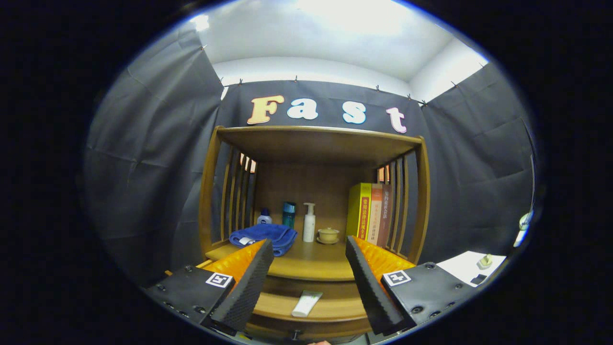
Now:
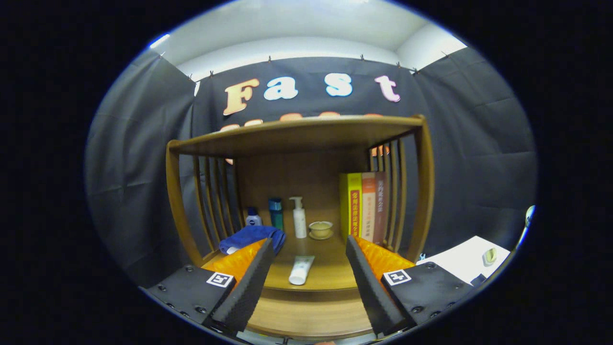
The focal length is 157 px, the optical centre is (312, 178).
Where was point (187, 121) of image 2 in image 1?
[211, 123]
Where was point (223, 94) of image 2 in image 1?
[250, 104]
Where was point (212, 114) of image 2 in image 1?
[235, 121]
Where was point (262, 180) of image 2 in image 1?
[280, 185]
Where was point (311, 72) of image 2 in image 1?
[331, 98]
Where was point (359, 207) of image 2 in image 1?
[367, 212]
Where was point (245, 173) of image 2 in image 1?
[265, 177]
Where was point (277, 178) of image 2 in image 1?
[294, 184]
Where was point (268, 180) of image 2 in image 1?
[286, 186]
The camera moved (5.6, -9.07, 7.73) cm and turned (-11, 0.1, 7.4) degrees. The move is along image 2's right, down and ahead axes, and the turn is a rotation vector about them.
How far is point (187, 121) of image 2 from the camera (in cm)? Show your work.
Match in image 1: (211, 123)
Lens distortion: too large to triangulate
Depth by eye ≈ 85.9 cm
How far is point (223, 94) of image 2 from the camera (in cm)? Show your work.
Match in image 1: (250, 104)
Lens distortion: too large to triangulate
Depth by eye ≈ 89.0 cm
